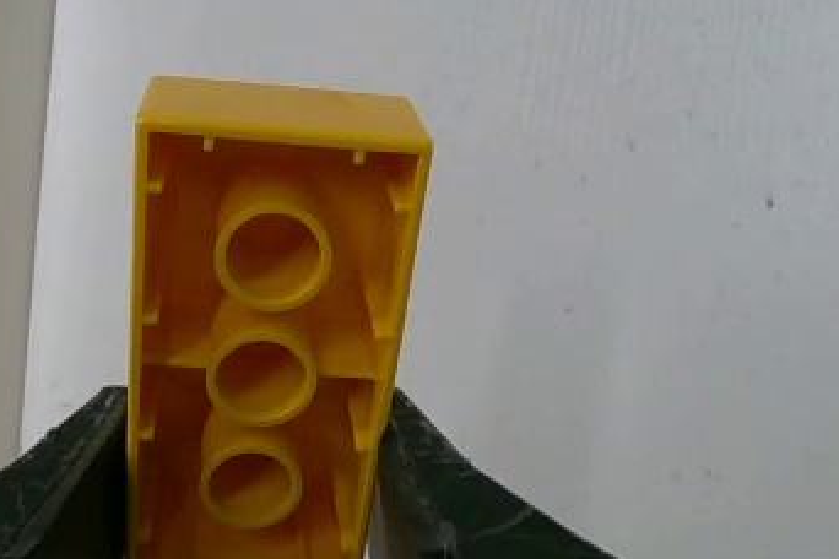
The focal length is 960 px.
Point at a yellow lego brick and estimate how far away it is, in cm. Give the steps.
Pixel: (275, 214)
Edges: (133, 328), (398, 344)
Size in pixels = sqrt((398 - 133)^2 + (344 - 328)^2) = 265 px
Actual size: about 3.1 cm
Distance = focal length * actual size / size in pixels = 960 * 3.1 / 265 = 11.2 cm
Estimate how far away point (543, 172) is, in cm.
33.3
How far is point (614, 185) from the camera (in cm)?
31.1
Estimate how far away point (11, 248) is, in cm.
63.7
